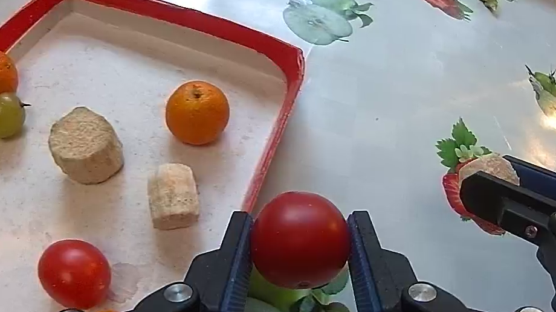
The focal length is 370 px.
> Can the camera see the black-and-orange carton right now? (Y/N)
N
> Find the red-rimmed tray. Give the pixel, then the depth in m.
(278, 125), 0.21 meters
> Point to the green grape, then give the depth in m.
(4, 114), 0.16 meters
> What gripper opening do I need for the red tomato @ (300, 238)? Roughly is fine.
The red tomato @ (300, 238): about 0.03 meters.
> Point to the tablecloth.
(408, 92)
